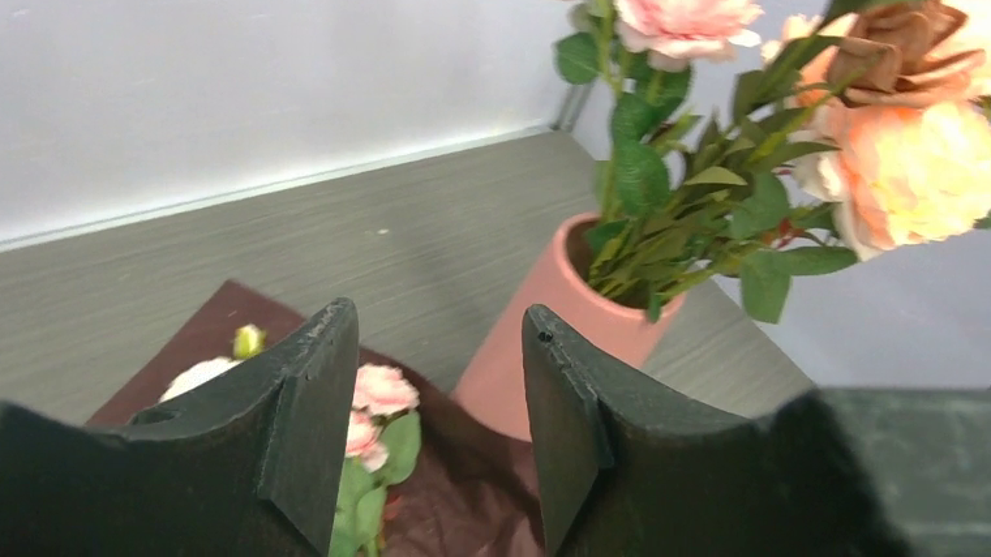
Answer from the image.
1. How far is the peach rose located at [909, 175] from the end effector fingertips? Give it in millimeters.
192
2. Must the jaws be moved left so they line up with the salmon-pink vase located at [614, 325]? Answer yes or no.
no
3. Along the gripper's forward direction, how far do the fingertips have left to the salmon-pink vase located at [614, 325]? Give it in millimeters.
93
